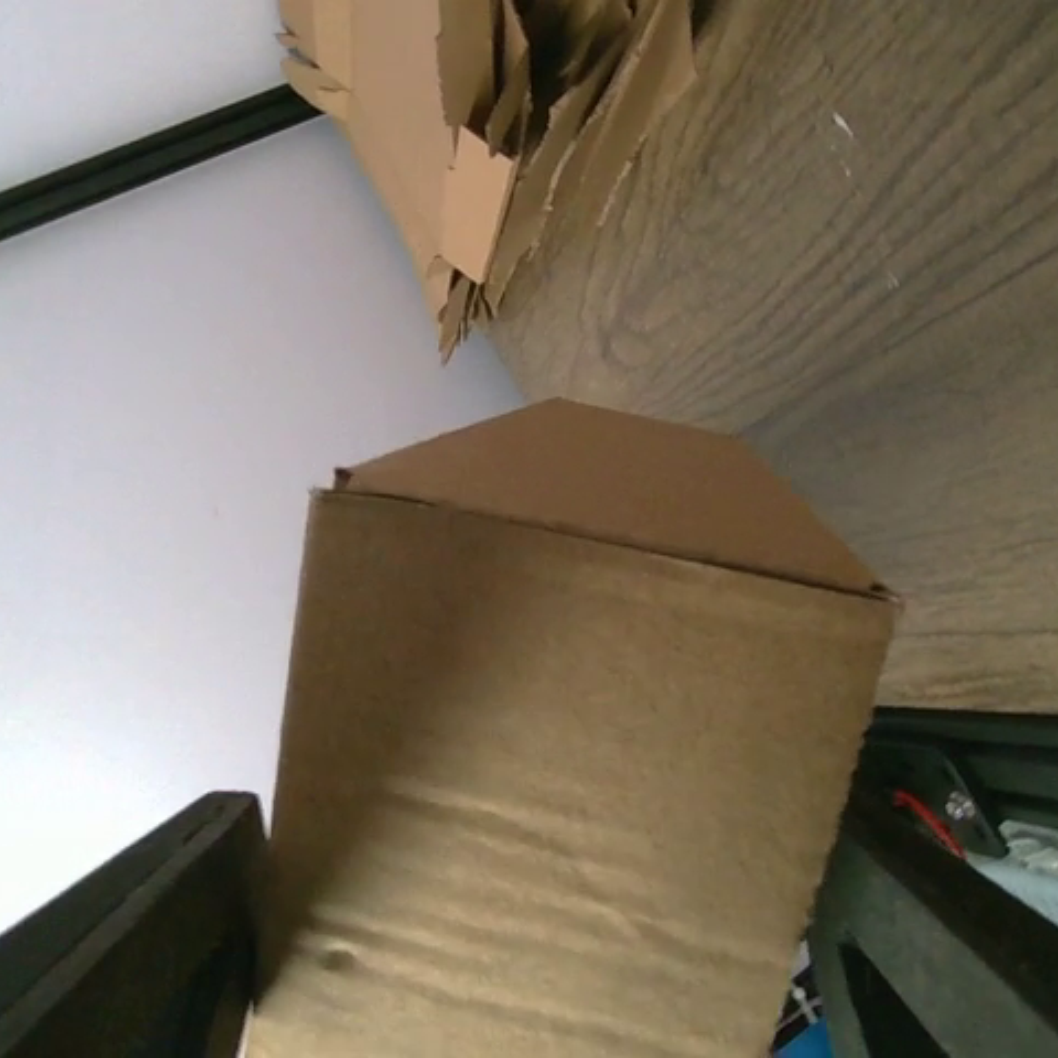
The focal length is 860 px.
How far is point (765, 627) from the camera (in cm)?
7.2
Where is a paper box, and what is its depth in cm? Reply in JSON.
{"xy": [587, 651], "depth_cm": 7.4}
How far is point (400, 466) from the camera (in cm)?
8.6
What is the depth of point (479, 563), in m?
0.073
